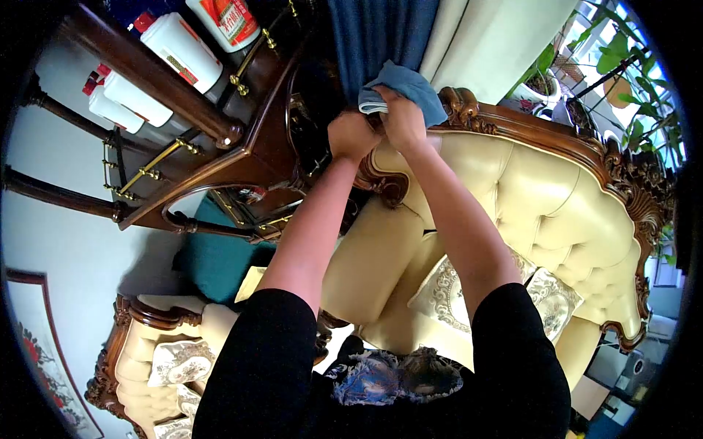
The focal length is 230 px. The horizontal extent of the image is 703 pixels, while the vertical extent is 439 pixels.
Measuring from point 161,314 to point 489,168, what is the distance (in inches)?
50.92

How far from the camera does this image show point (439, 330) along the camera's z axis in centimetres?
73.6

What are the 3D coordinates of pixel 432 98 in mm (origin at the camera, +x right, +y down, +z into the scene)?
(175, -247, 393)

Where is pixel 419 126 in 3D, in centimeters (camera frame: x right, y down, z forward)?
(12.8, -16.1, 36.0)

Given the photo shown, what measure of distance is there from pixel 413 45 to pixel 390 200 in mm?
496

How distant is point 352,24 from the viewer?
0.305 meters

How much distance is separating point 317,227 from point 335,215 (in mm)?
41

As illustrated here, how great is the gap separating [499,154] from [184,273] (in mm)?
1400

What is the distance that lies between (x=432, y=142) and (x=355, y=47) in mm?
302

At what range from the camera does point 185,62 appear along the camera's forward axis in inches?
7.64

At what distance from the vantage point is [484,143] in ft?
1.692

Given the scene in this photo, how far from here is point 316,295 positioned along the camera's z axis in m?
0.290

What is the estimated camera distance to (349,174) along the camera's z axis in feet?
1.257

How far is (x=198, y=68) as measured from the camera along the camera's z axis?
0.711ft

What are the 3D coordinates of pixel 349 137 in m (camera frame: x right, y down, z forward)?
(0.005, -0.154, 0.414)

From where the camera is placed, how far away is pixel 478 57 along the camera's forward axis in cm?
31.9

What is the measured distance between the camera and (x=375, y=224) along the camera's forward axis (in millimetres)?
743
